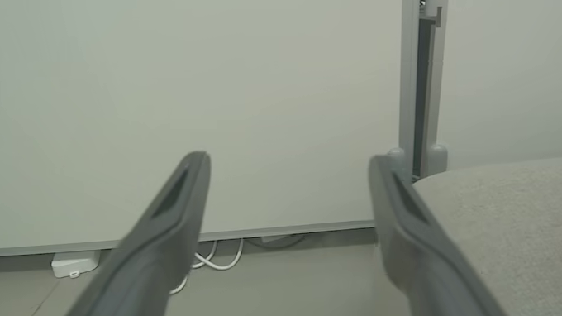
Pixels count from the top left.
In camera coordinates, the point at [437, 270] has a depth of 7.1 cm.
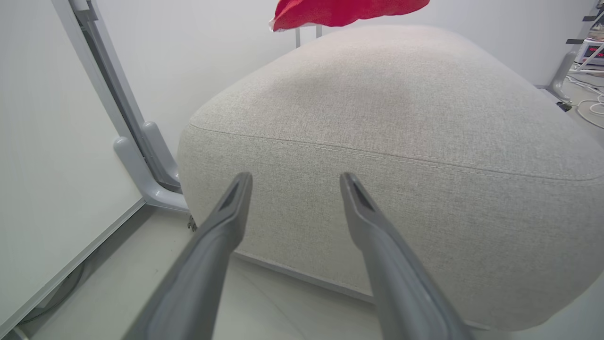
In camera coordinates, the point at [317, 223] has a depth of 27.9 cm.
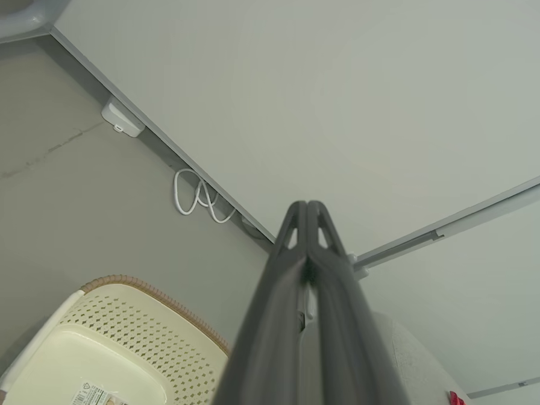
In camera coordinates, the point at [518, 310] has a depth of 95.8 cm.
